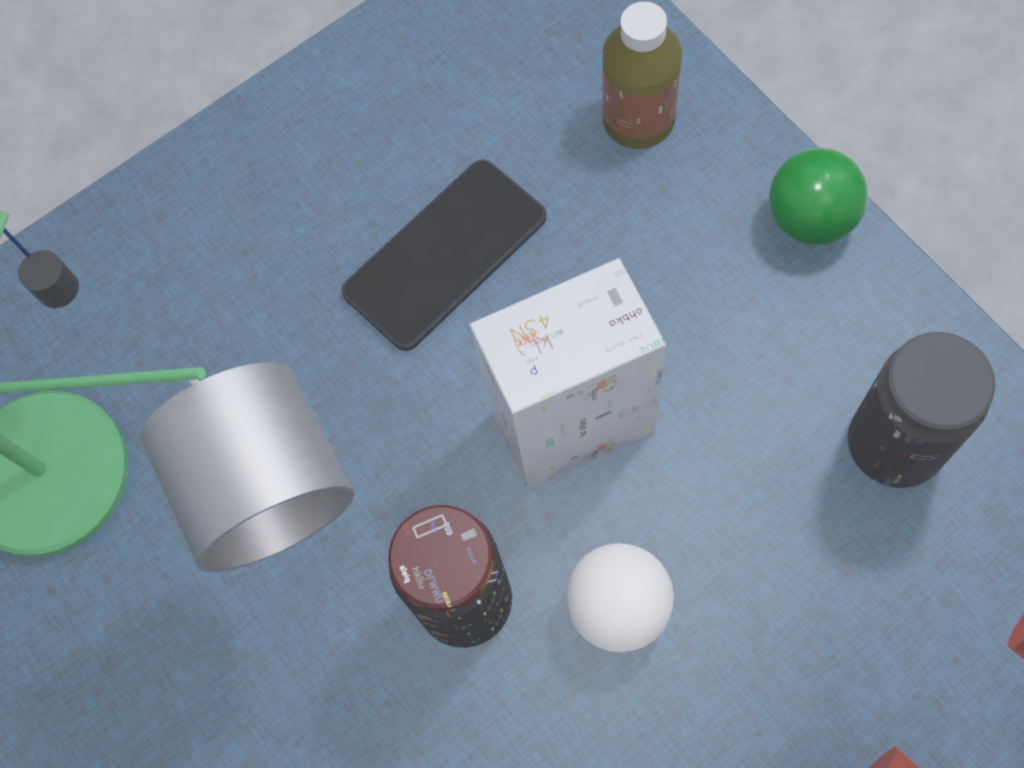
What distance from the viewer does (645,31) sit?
83.1 cm

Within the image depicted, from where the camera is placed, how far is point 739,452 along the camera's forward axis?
0.852 metres

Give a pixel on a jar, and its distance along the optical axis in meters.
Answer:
[921, 409], 0.724 meters

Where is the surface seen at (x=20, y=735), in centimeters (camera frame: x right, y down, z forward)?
(-31.8, 22.7, 81.9)

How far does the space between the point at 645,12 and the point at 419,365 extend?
0.283 metres

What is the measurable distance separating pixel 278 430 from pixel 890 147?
1.326m

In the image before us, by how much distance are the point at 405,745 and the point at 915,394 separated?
0.380 meters

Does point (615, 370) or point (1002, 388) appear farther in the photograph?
point (1002, 388)

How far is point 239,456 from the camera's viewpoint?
62.6 centimetres

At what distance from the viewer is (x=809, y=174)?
0.847 meters

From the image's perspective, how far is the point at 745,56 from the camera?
1.811 meters

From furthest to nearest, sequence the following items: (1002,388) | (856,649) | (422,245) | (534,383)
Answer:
(422,245) > (1002,388) > (856,649) > (534,383)

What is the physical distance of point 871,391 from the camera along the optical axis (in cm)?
77.3

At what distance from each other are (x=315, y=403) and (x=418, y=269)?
0.395ft

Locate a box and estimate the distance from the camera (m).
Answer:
(572, 372), 0.707 m

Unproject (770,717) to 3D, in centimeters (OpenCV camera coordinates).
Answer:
(16.2, 20.9, 79.2)

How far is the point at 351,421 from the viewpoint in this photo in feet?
2.879

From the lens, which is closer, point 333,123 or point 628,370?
point 628,370

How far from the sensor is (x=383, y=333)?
35.09 inches
